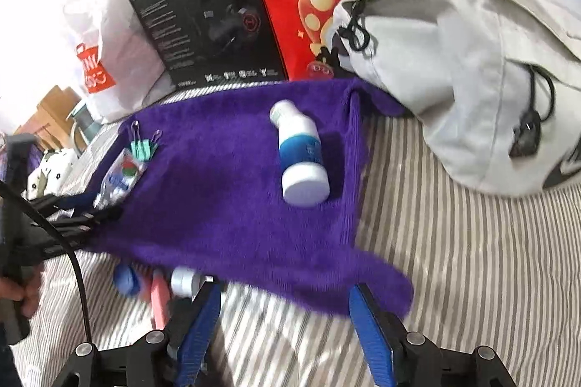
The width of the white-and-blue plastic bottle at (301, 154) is 0.034 m.
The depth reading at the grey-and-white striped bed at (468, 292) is 0.146 m.
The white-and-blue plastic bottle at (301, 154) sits 0.192 m from the camera.
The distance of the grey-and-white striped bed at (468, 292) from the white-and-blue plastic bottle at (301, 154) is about 0.164 m.
